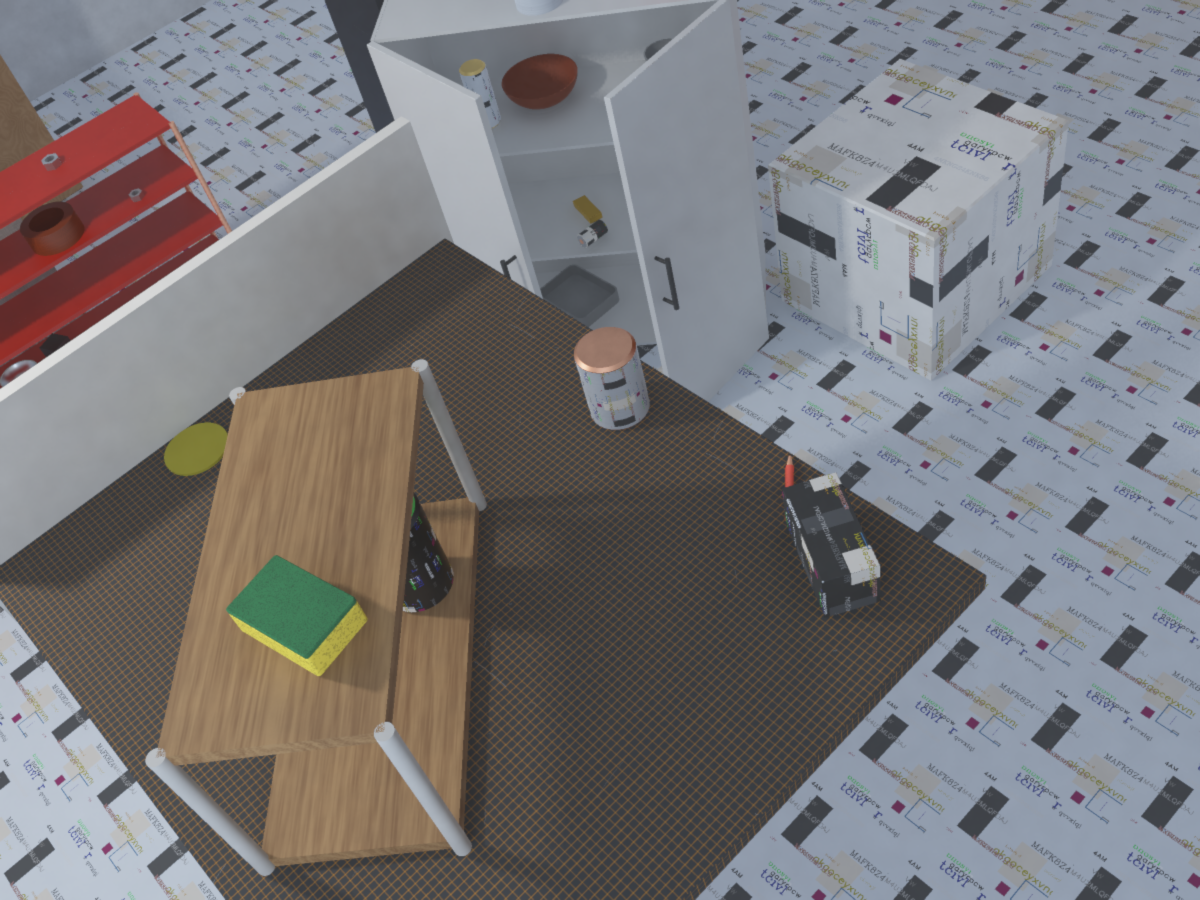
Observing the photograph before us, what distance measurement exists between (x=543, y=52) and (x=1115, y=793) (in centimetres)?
176.2

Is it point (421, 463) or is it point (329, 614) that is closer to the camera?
point (329, 614)

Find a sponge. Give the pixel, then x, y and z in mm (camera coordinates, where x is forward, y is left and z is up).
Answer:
(297, 614), at (1072, 260, -142)

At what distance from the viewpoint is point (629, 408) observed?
58.34 inches

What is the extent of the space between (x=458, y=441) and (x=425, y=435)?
0.194 m

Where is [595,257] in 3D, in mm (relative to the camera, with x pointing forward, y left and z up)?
(2999, 11, 464)

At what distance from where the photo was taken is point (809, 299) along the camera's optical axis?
275.3 centimetres

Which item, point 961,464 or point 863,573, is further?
point 961,464

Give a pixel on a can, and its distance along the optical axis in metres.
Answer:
(612,378), 1.437 metres

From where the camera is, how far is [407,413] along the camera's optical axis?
1253mm

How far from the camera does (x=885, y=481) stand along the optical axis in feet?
8.106

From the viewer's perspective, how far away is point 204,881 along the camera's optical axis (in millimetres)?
2195

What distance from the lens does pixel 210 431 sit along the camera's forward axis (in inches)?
64.45

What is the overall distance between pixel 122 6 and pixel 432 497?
10.891 feet

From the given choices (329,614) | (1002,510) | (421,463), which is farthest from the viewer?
(1002,510)

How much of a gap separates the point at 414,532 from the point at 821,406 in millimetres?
1505

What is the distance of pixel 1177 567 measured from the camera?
7.321 feet

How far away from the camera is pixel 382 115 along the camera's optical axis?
9.192ft

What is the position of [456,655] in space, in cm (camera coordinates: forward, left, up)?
(132.7, 15.3, -21.9)
